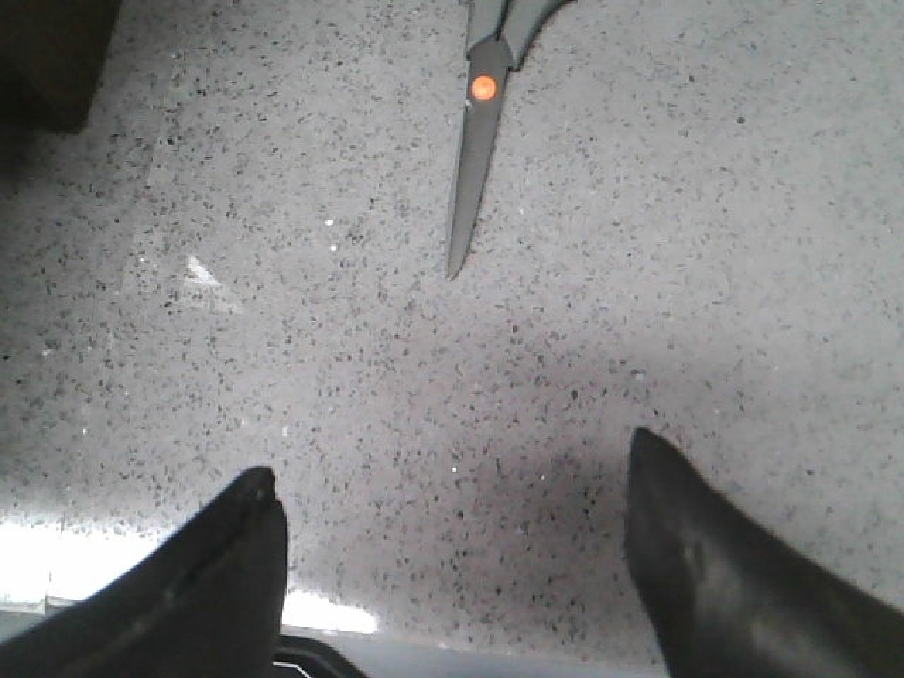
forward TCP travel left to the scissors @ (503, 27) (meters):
0.22
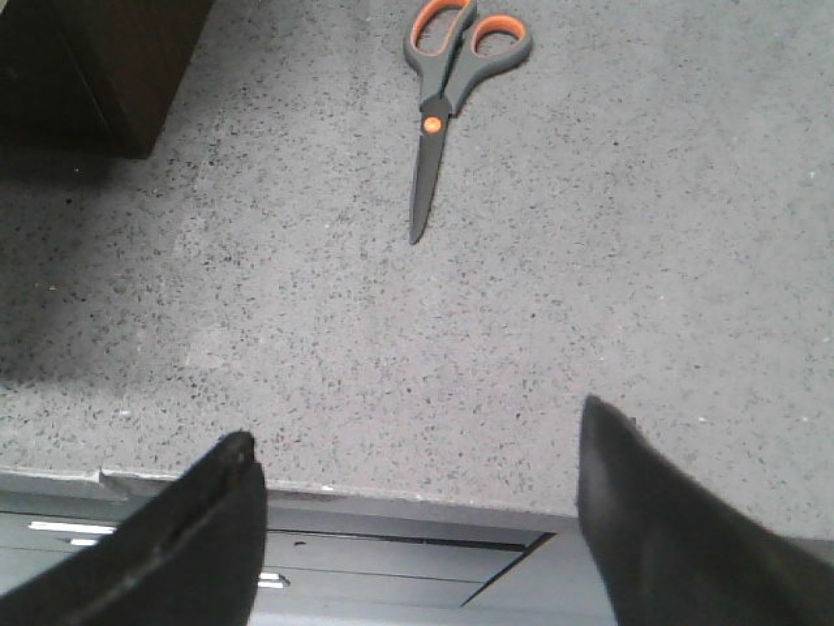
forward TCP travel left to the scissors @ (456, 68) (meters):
0.32
